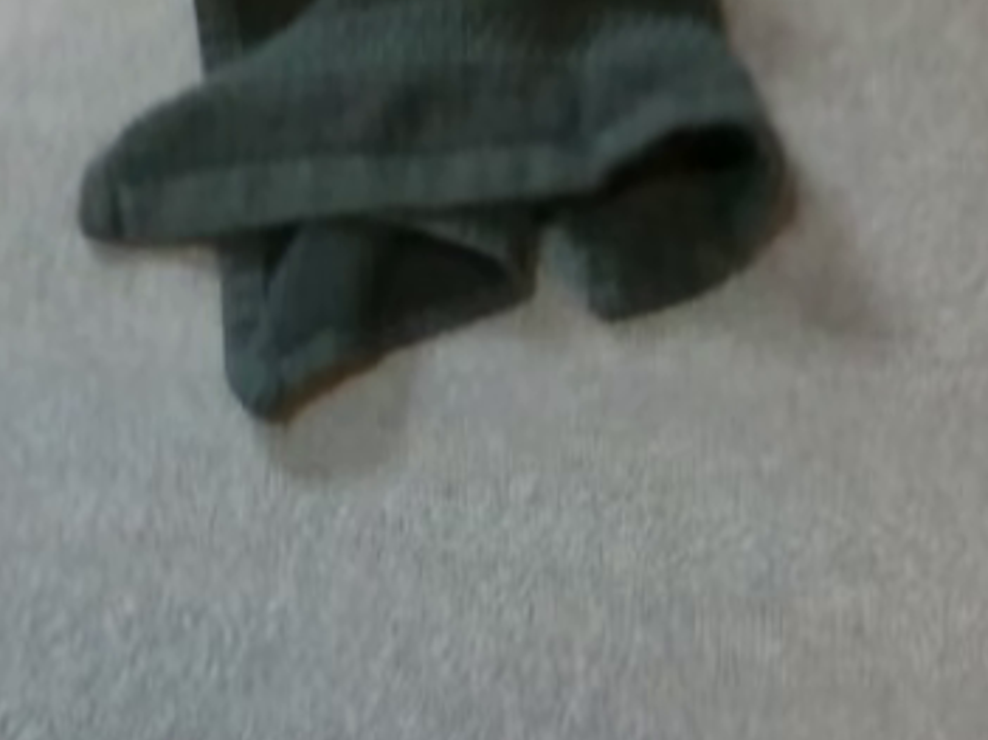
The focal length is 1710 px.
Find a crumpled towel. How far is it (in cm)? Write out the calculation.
Pixel: (443, 119)
Edge pixels: (82, 189), (722, 10)
Size in the image = √((722 − 82)² + (189 − 10)²) = 665 px
Physical size ≈ 19.7 cm
Distance from the camera = focal length × physical size ÷ size in the image = 1710 × 19.7 ÷ 665 = 50.7 cm
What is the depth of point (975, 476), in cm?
46.0
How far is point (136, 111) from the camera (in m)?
0.519
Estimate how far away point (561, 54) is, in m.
0.496
